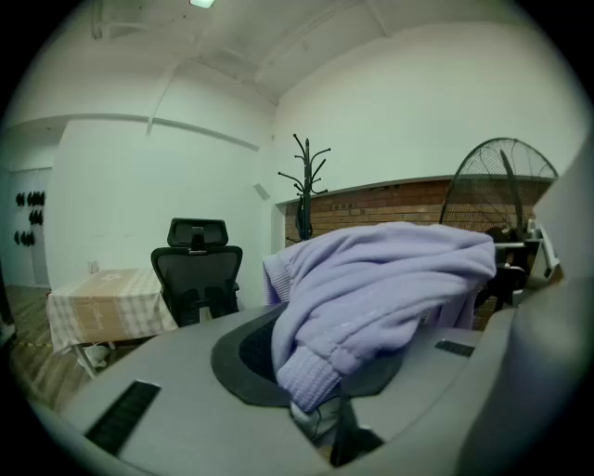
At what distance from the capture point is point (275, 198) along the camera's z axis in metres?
1.61

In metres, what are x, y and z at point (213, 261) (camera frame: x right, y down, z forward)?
(-0.478, 0.141, 0.714)

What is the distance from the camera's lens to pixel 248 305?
60.53 inches

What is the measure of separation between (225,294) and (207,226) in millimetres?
489

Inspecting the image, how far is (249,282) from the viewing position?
60.99 inches

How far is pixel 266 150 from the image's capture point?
1595 millimetres

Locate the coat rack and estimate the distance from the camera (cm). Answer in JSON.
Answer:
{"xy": [307, 195], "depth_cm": 87.1}

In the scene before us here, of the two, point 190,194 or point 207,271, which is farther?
point 190,194

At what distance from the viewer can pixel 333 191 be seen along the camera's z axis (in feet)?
3.52

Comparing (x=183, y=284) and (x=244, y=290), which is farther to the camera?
(x=244, y=290)

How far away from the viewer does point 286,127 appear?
1.48 m

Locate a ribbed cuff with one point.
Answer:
[311,377]

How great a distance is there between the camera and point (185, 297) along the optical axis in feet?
2.22

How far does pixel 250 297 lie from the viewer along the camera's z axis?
155.4 centimetres

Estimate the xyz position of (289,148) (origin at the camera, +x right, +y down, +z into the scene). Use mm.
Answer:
(-109, -1006, 1435)

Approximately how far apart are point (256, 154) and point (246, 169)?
0.862 ft

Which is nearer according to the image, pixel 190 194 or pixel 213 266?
pixel 213 266

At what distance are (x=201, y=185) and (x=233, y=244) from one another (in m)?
0.68

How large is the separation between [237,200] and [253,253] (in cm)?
63.2
